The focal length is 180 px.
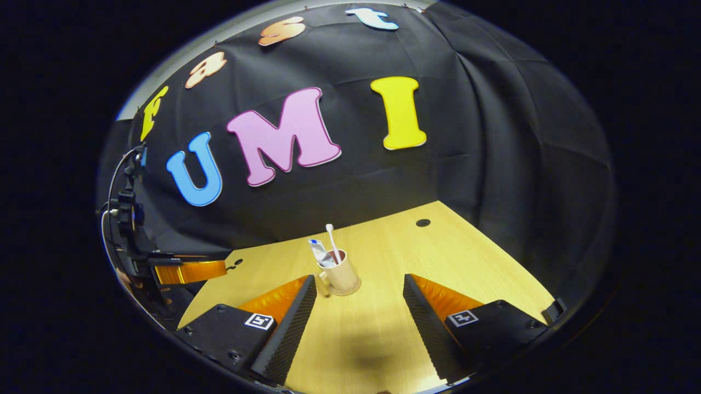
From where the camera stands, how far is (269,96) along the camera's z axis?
44.5 cm

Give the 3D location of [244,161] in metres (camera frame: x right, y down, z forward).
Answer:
(-0.391, -0.165, 0.535)

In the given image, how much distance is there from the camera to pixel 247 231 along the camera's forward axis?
705 mm

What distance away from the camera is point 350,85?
0.470 meters

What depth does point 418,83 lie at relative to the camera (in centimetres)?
47.3

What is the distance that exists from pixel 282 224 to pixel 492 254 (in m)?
0.764

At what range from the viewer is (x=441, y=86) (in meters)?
0.473

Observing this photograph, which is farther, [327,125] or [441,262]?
[327,125]

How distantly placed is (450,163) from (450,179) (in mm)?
79

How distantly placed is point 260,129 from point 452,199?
32.57 inches

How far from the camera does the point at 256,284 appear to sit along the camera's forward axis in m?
0.481

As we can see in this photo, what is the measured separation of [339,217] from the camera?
716mm

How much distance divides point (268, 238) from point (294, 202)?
0.268m

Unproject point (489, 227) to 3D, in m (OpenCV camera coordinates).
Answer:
(0.596, 0.126, 0.586)

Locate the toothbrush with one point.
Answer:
[332, 241]

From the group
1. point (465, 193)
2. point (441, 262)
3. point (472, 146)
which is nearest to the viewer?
point (441, 262)

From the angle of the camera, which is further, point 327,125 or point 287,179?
point 287,179

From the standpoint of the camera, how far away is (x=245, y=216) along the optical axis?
0.659 metres
